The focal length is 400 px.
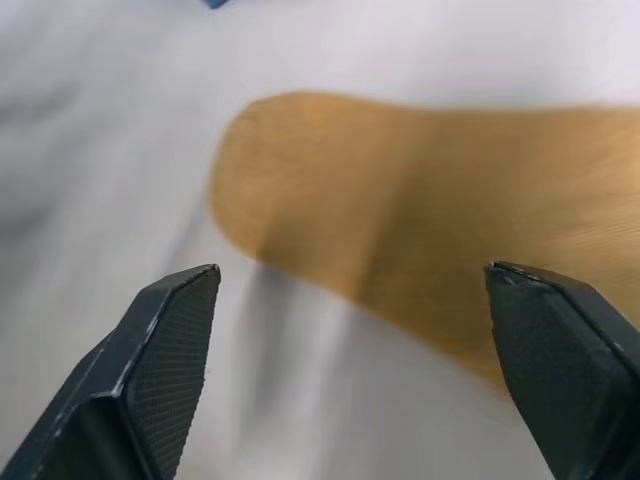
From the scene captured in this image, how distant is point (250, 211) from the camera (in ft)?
0.492

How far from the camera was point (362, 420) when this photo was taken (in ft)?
0.361

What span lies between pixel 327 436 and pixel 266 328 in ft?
0.125

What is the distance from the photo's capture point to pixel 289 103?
16.4 cm

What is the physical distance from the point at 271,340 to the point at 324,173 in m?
0.060

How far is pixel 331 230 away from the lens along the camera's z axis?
0.132 meters

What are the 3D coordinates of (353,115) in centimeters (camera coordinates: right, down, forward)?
(1.5, -4.7, 14.9)

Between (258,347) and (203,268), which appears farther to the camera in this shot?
(258,347)

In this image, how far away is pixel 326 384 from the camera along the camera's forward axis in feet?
0.386

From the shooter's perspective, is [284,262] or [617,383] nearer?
[617,383]

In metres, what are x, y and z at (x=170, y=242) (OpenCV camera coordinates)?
(-0.059, 0.001, 0.161)

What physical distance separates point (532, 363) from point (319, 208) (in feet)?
0.264

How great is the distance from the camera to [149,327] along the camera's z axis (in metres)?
0.065

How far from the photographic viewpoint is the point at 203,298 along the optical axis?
0.297 ft

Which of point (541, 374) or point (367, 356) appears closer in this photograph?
point (541, 374)

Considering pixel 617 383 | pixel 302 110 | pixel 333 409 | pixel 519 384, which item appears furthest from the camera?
pixel 302 110

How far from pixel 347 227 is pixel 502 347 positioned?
6.0 centimetres

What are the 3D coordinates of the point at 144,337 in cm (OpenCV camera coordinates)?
(-2.7, 1.6, 6.3)

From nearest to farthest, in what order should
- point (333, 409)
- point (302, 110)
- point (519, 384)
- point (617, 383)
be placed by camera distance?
1. point (617, 383)
2. point (519, 384)
3. point (333, 409)
4. point (302, 110)

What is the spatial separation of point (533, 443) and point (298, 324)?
70mm

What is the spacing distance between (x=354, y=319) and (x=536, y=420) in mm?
57

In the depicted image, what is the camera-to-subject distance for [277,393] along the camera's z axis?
0.397 feet

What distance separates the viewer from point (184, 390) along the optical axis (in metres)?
0.076
